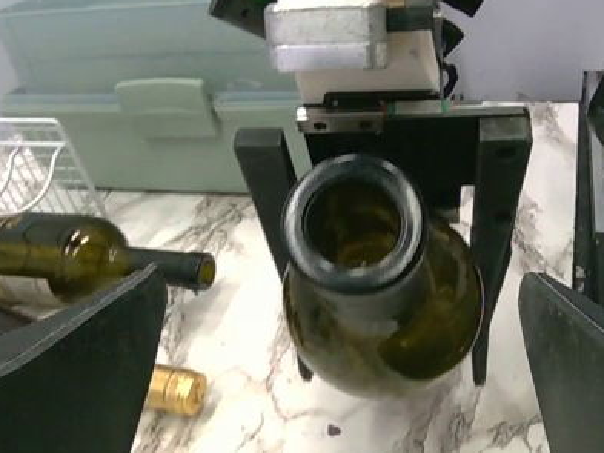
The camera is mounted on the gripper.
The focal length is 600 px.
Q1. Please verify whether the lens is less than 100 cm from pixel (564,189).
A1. yes

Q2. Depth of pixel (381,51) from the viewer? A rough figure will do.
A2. 20 cm

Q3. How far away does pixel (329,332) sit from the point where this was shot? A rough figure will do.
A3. 21 cm

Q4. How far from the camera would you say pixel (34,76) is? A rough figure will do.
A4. 61 cm

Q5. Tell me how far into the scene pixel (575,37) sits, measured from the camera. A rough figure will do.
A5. 66 cm

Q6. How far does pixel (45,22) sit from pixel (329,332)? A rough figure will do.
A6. 49 cm

